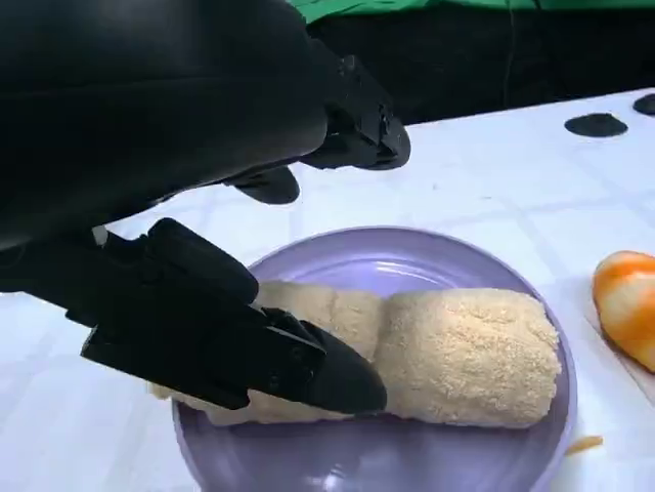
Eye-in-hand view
Which is the more distant of the purple plate at (473,269) and the rolled beige towel at (461,354)? Use a full sentence.
Answer: Of the purple plate at (473,269) and the rolled beige towel at (461,354), the more distant from the viewpoint is the purple plate.
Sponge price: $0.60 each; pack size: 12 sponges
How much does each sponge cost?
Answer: $0.60
quick q: the spot at pixel (528,296) farther from cam than the spot at pixel (351,265)?
Answer: No
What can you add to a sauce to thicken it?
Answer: Cornstarch or flour
In this photo, does the spot at pixel (271,377) lie less than 2in from the point the shot was taken from?
Answer: No
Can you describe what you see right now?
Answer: My black gripper fingers are over a beige towel on a purple plate, on a white table with an orange and white object off to the right.
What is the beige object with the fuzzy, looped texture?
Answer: A rolled or folded towel
The spot at pixel (520,336) or the spot at pixel (179,199): which one is nearer the camera? Use a full sentence.
Answer: When the spot at pixel (520,336) and the spot at pixel (179,199) are compared by distance to the camera, the closer is the spot at pixel (520,336).
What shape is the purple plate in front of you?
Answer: Round
